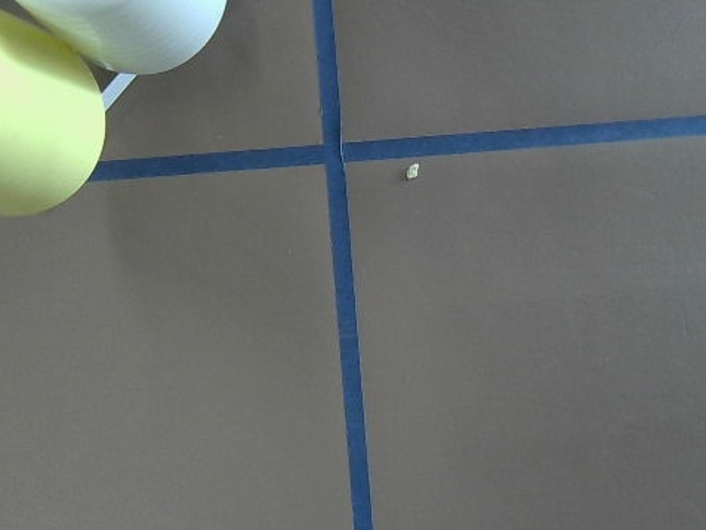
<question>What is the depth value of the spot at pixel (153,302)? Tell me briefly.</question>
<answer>The spot at pixel (153,302) has a depth from the camera of 349 millimetres.</answer>
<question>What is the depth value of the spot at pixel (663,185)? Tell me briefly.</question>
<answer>The spot at pixel (663,185) has a depth from the camera of 356 millimetres.</answer>
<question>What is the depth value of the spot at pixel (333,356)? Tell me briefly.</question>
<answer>The spot at pixel (333,356) has a depth from the camera of 352 millimetres.</answer>
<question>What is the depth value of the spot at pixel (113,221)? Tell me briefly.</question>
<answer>The spot at pixel (113,221) has a depth from the camera of 349 millimetres.</answer>
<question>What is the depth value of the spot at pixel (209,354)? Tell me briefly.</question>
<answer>The spot at pixel (209,354) has a depth from the camera of 350 millimetres.</answer>
